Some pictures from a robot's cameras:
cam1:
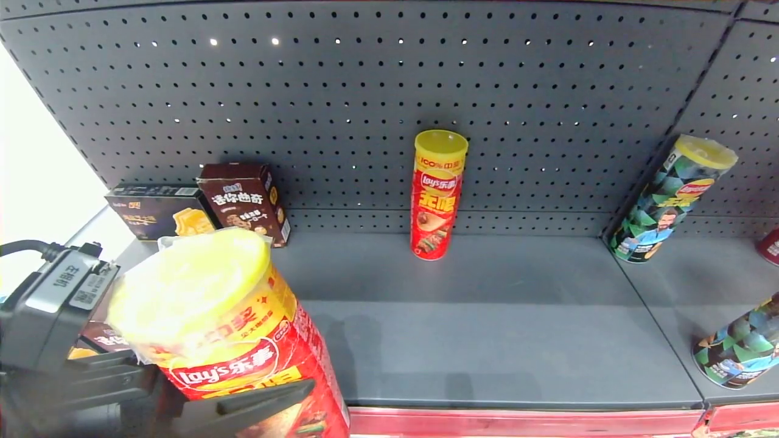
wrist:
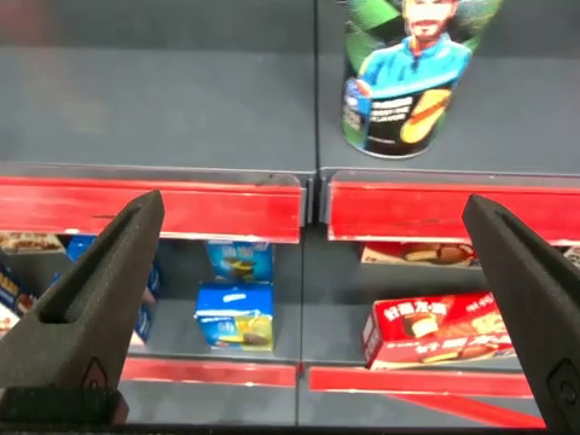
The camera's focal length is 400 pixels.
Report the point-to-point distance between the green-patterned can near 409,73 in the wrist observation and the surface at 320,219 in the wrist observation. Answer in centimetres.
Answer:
10.3 centimeters.
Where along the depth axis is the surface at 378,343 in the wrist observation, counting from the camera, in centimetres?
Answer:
49.3 centimeters.
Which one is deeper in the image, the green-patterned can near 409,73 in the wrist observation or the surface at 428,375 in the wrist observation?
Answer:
The surface at 428,375 in the wrist observation.
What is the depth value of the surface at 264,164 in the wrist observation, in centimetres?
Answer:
25.5 centimeters.
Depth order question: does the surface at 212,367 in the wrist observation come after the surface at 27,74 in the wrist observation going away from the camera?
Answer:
Yes.
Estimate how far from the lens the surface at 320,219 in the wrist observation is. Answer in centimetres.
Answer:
26.2 centimeters.
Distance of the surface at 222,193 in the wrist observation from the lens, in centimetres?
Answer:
24.7 centimeters.
